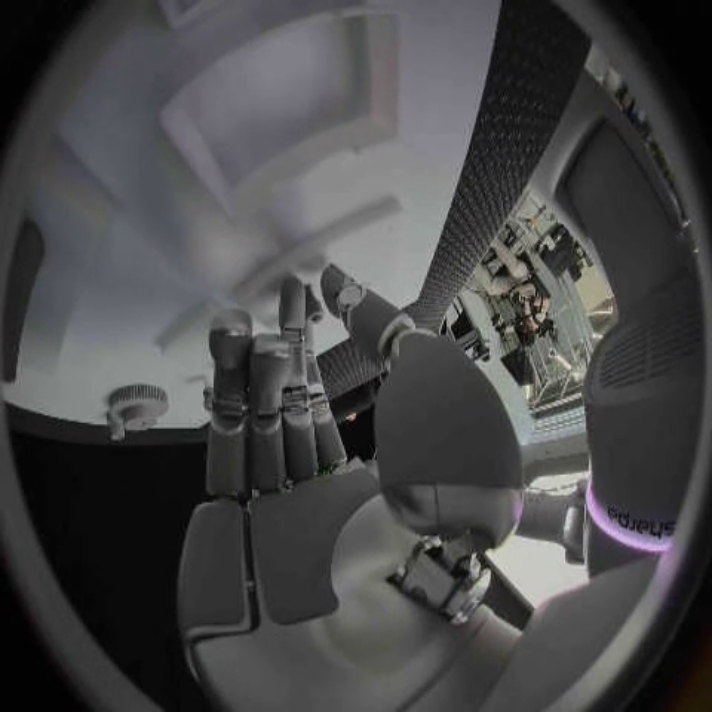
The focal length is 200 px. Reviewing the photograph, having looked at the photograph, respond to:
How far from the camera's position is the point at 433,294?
0.285 m

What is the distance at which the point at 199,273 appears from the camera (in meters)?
0.083

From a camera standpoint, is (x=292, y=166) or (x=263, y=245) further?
(x=263, y=245)

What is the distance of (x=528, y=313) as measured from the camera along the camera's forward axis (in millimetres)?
1945

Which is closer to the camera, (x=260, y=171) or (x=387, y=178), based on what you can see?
(x=260, y=171)

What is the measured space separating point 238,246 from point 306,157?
0.156 feet

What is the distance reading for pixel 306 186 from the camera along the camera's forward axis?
0.076 m

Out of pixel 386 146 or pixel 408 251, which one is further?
pixel 408 251

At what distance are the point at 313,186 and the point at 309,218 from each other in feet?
0.052

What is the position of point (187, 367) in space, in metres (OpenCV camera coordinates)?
(-0.137, 0.008, 0.135)

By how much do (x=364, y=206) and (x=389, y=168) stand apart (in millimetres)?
22

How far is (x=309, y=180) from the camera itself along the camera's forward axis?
7.4 cm

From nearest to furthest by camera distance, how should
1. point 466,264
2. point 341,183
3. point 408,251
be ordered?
point 341,183, point 408,251, point 466,264

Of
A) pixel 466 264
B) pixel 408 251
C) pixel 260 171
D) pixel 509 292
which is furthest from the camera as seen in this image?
pixel 509 292

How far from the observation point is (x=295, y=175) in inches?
2.74

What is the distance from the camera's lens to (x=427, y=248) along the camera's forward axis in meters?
0.164

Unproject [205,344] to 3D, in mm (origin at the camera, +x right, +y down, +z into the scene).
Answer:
(-106, -6, 124)

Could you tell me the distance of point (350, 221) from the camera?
103 mm

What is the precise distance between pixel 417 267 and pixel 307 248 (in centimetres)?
12.4

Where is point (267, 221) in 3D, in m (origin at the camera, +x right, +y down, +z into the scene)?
(-0.039, -0.051, 0.082)

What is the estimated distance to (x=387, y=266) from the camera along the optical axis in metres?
0.156

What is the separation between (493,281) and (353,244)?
2651mm

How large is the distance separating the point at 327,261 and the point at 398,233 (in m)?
0.053
